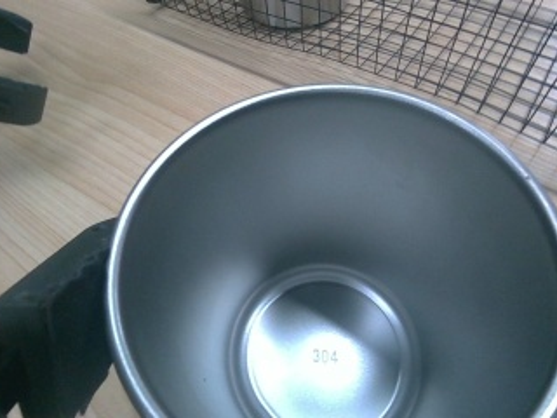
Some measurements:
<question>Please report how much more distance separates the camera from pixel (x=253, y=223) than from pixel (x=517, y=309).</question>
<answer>Roughly 2.7 cm farther from the camera.</answer>
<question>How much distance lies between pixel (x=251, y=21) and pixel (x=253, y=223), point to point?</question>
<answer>Looks like 24.8 cm.</answer>
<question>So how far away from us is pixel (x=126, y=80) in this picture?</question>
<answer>About 27.0 cm from the camera.</answer>
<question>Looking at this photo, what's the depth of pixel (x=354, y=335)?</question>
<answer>That's 10.5 cm.</answer>
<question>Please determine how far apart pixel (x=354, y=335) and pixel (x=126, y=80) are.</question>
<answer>~24.4 cm</answer>
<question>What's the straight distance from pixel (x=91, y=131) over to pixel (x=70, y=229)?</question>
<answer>My estimate is 7.3 cm.</answer>
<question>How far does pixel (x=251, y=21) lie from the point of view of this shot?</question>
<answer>Close to 29.5 cm.</answer>
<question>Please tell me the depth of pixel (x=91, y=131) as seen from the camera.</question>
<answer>24.5 cm.</answer>
